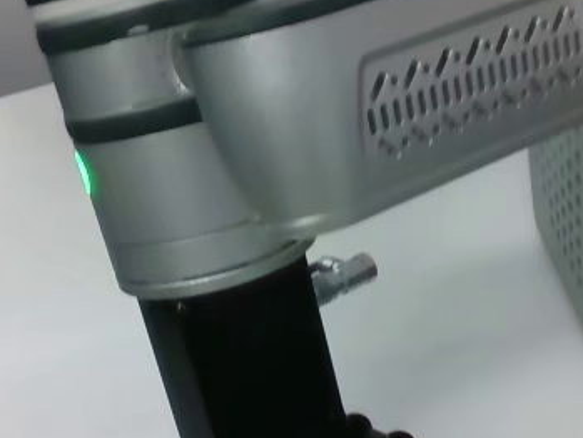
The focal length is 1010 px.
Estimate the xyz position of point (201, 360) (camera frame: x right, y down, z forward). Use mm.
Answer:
(-21, 33, 233)

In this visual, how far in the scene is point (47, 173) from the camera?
2.064 ft

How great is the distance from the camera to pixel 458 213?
1.678 ft

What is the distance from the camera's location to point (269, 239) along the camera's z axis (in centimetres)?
22.7

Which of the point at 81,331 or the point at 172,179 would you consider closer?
the point at 172,179

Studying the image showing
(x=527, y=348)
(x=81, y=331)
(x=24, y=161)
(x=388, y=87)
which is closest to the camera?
(x=388, y=87)

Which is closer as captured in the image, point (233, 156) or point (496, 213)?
point (233, 156)

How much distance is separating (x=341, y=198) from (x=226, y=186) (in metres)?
0.029

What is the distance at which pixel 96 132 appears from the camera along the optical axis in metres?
0.224

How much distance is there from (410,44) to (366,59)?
0.033ft

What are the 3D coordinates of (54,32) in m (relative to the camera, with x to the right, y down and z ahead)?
(-0.051, -0.040, 0.218)

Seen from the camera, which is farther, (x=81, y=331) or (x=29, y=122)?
(x=29, y=122)

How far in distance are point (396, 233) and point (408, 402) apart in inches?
4.48

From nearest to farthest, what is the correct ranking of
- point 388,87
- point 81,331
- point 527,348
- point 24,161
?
point 388,87 < point 527,348 < point 81,331 < point 24,161

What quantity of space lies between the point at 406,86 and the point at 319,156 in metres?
0.023

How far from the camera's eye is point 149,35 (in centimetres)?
21.5

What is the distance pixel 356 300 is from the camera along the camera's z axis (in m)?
0.476

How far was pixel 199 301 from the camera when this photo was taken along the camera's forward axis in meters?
0.229

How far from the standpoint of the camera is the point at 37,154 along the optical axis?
0.648m

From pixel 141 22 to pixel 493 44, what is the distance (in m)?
0.073

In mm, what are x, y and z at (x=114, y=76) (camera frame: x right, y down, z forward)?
(-38, -30, 217)

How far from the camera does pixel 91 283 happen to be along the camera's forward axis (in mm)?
532

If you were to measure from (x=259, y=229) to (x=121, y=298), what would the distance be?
30.5 cm
